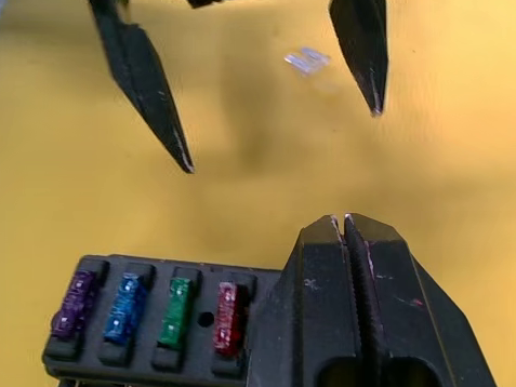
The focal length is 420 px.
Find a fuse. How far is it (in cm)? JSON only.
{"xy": [233, 295], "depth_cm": 12.9}
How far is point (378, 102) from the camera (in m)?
0.156
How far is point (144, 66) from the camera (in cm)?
14.4
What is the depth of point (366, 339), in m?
0.064
